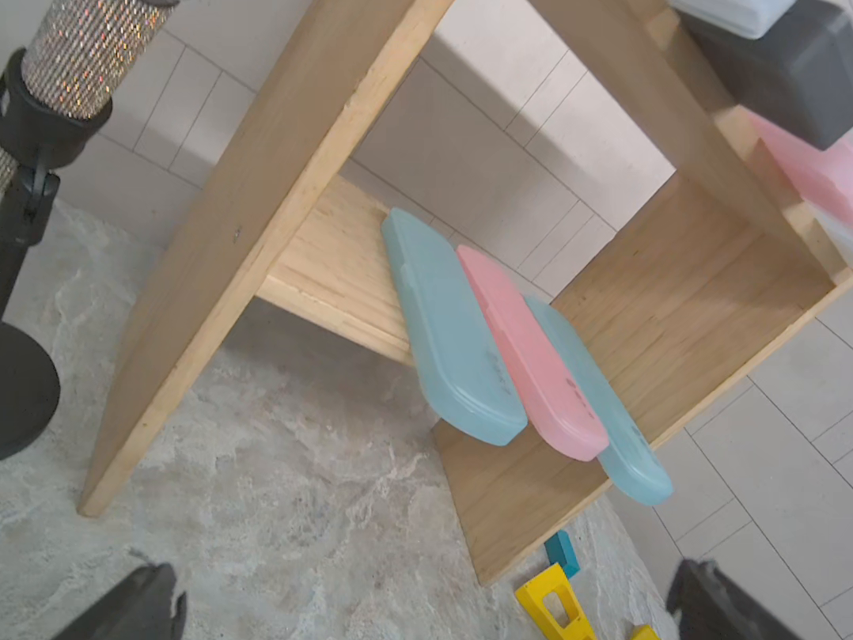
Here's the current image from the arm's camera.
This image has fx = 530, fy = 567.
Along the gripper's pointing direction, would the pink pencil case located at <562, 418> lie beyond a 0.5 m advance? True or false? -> false
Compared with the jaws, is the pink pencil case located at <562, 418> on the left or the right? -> For alignment with the pink pencil case located at <562, 418>, the direction of travel is right.
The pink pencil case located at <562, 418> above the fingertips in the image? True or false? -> True.
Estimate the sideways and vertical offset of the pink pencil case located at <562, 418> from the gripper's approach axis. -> In the gripper's frame, pointing the fingers straight at the pink pencil case located at <562, 418> calls for a shift of 0.091 m right and 0.151 m down.
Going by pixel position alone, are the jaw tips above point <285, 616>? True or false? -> True.
